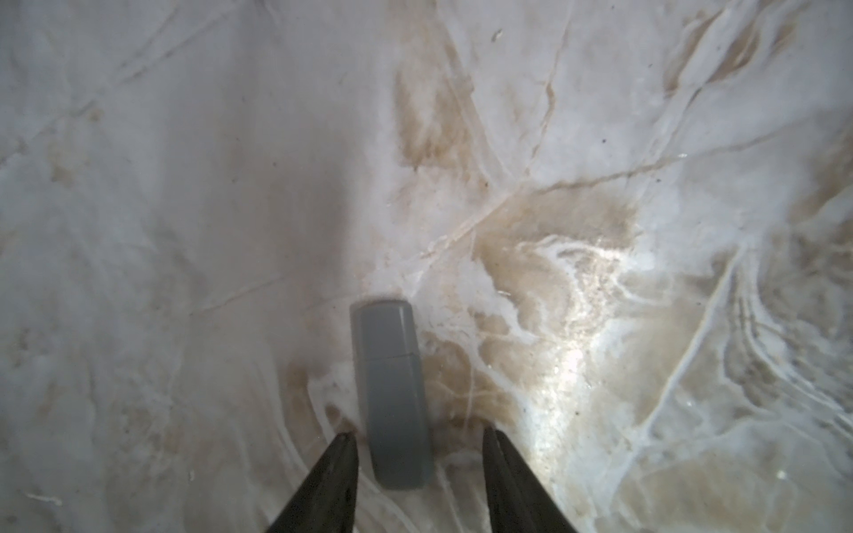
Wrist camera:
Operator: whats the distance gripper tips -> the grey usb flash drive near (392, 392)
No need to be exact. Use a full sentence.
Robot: Distance from the claw tips to the grey usb flash drive near (392, 392) is estimated at 2 cm.
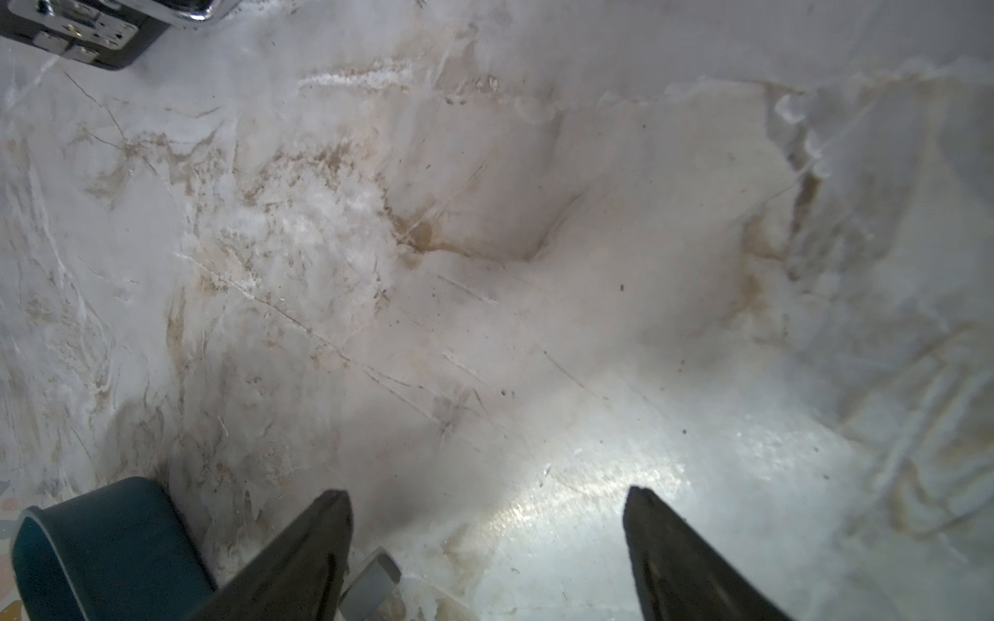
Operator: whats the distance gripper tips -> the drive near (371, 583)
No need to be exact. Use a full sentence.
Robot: Distance from the claw tips to the drive near (371, 583) is estimated at 16 cm.
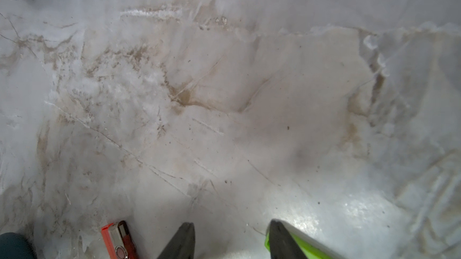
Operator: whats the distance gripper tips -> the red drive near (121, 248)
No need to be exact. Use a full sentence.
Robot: Distance from the claw tips to the red drive near (121, 248) is estimated at 16 cm.
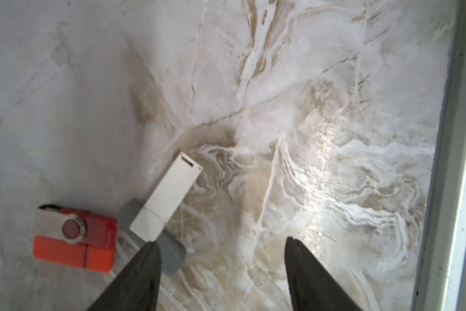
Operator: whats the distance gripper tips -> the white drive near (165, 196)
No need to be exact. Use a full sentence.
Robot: Distance from the claw tips to the white drive near (165, 196) is estimated at 6 cm.
